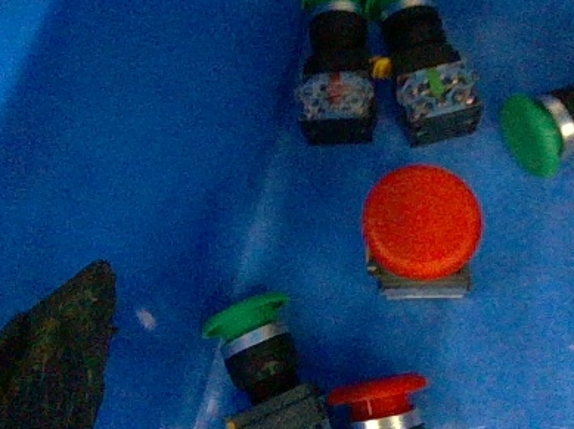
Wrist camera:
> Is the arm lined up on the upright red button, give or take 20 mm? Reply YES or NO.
NO
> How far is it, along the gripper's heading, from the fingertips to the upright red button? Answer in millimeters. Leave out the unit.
83
